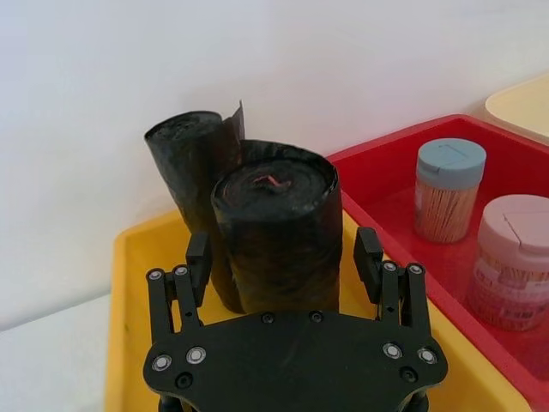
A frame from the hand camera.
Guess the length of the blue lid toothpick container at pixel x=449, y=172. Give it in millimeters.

91

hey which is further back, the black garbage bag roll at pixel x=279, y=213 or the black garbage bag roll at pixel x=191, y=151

black garbage bag roll at pixel x=191, y=151

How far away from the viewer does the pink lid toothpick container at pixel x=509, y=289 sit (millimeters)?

209

